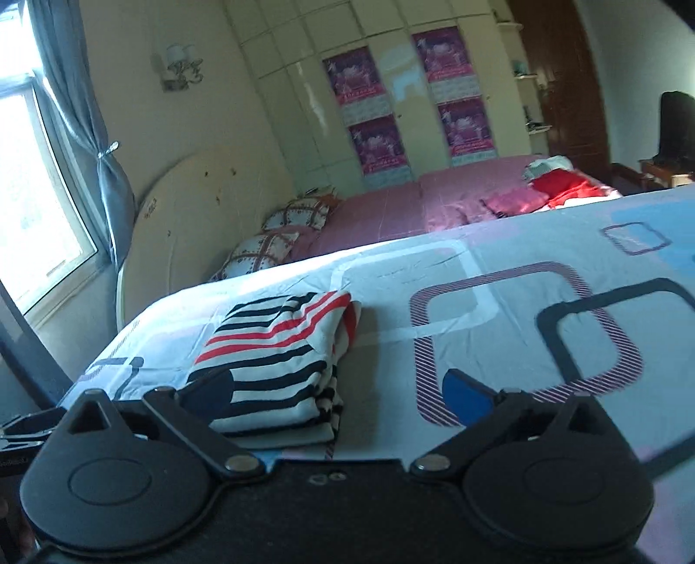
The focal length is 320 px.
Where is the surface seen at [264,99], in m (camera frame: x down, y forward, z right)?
(-1.764, 2.423, -0.670)

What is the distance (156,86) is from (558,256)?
2036 mm

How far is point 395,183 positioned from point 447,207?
4.785 feet

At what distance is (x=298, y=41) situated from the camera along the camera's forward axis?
2082 mm

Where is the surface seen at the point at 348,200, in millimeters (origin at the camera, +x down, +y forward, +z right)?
(-705, 2265, 57)

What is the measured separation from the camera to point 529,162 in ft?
5.416

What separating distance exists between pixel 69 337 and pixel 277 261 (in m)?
0.952

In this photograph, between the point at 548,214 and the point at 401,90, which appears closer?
the point at 548,214

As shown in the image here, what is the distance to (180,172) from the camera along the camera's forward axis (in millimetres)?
1436

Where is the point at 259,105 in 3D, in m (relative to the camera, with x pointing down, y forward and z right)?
(-1.688, 2.416, -0.709)

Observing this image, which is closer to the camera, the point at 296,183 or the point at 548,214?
the point at 548,214

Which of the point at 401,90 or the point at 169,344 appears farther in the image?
the point at 401,90

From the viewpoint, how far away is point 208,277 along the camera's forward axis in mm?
1565

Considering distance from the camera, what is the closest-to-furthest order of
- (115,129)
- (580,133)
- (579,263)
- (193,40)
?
1. (579,263)
2. (115,129)
3. (193,40)
4. (580,133)

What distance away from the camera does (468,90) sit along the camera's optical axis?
6.929 ft

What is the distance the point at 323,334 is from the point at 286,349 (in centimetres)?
5.3

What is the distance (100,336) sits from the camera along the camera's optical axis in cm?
100.2

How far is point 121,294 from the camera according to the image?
1.048 meters

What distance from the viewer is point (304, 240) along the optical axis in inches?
66.75

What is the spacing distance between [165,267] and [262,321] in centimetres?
105.9

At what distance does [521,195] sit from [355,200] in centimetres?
123.1

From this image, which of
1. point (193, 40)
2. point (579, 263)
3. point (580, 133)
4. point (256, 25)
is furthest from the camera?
point (580, 133)

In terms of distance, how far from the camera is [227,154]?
1.840m
